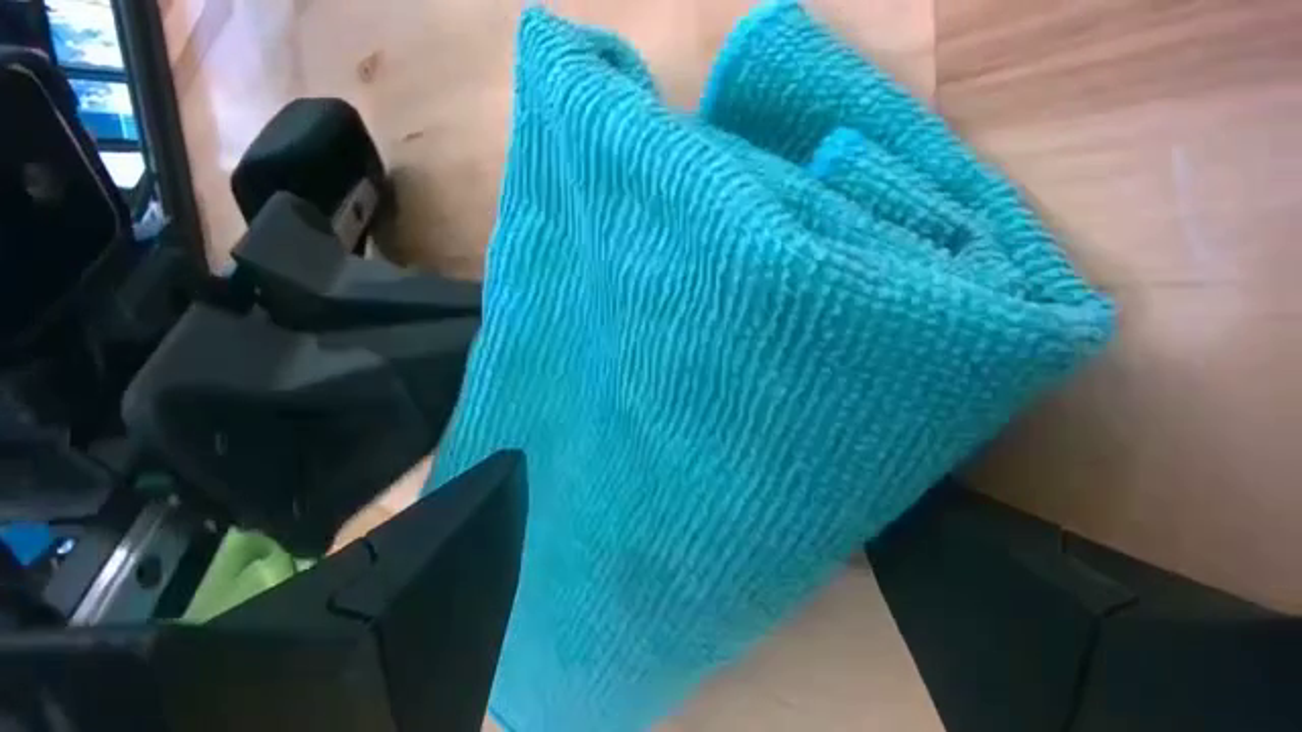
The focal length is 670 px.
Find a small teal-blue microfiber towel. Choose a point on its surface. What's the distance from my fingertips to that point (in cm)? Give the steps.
Where the fingertips would meet: at (713, 476), depth ≈ 10.9 cm
Small teal-blue microfiber towel: at (788, 301), depth ≈ 7.5 cm
Forward = object depth - fingertip depth = 7.5 - 10.9 = -3.4 cm
Right of the fingertips ≈ 0.5 cm
Down from the fingertips ≈ -2.5 cm
Distance = sqrt(forward^2 + right^2 + down^2) = sqrt((-3.4)^2 + 0.5^2 + (-2.5)^2) = 4.2 cm
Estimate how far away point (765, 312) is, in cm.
7.7
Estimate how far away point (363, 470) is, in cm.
15.0
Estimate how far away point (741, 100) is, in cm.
9.9
